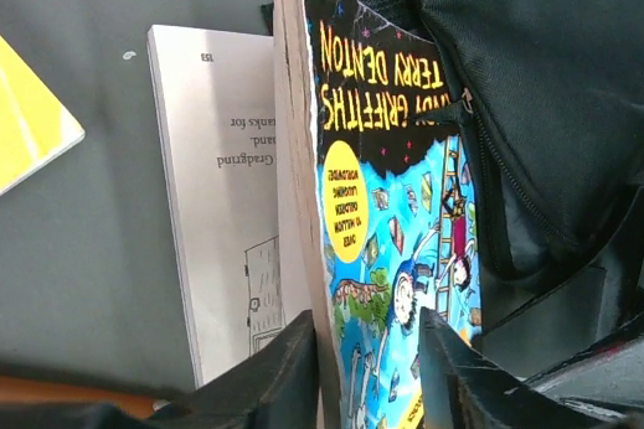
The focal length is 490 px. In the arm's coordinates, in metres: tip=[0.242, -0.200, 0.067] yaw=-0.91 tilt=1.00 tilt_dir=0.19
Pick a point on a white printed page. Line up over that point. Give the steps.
White printed page: pixel (212, 76)
Going straight down, the gripper lands at: (369, 322)
Gap right in the picture ≈ -0.032 m
Gap up in the picture ≈ 0.082 m
Picture right, in the arm's axes = (cos(yaw), sin(yaw)) = (cos(-0.91), sin(-0.91)) = (0.614, -0.790)
Picture up, in the arm's axes = (-sin(yaw), cos(yaw)) = (0.790, 0.614)
Move = gap right × picture right + gap up × picture up = -0.032 × (0.614, -0.790) + 0.082 × (0.790, 0.614) = (0.045, 0.076) m
Goal = tip + move = (0.242, -0.200) + (0.045, 0.076) = (0.287, -0.124) m
Distance to move = √(0.045² + 0.076²) = 0.088 m
Lined up before moving (within 0.02 m)? 0.088 ≥ 0.02, so no
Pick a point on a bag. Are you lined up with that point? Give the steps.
Bag: pixel (560, 51)
Going straight down, the gripper lands at: (369, 322)
Gap right in the picture ≈ 0.120 m
Gap up in the picture ≈ 0.115 m
Picture right, in the arm's axes = (cos(yaw), sin(yaw)) = (cos(-0.91), sin(-0.91)) = (0.614, -0.790)
Picture up, in the arm's axes = (-sin(yaw), cos(yaw)) = (0.790, 0.614)
Move = gap right × picture right + gap up × picture up = 0.120 × (0.614, -0.790) + 0.115 × (0.790, 0.614) = (0.165, -0.024) m
Goal = tip + move = (0.242, -0.200) + (0.165, -0.024) = (0.407, -0.224) m
Distance to move = √(0.165² + (-0.024)²) = 0.167 m
Lined up (within 0.02 m)? 0.167 ≥ 0.02, so no
